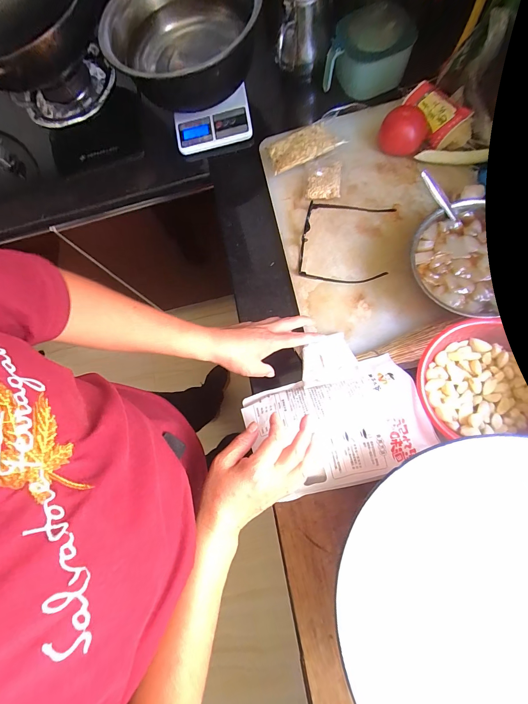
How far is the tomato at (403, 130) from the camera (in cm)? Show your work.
Opposite edges: (403, 105), (403, 156)
True span ≈ 8.9 cm
Span in the image = 156 - 105 = 51 px
Focal length ≈ 310 px
Distance from the camera = focal length · true span / span in the image = 310 · 8.9 / 51 = 54.1 cm
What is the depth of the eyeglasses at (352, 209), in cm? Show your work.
Opposite edges: (297, 272), (387, 272)
True span ≈ 15.3 cm
Span in the image = 387 - 297 = 90 px
Distance from the camera = focal length · true span / span in the image = 310 · 15.3 / 90 = 52.7 cm
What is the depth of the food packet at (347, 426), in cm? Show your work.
Opposite edges: (253, 448), (418, 396)
True span ≈ 23.2 cm
Span in the image = √((418 - 253)² + (448 - 396)²) = 173 px
Distance from the camera = focal length · true span / span in the image = 310 · 23.2 / 173 = 41.6 cm
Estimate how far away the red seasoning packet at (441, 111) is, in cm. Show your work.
Opposite edges: (404, 98), (468, 141)
True span ≈ 13.2 cm
Span in the image = √((468 - 404)² + (141 - 98)²) = 77 px
Distance from the camera = focal length · true span / span in the image = 310 · 13.2 / 77 = 53.1 cm
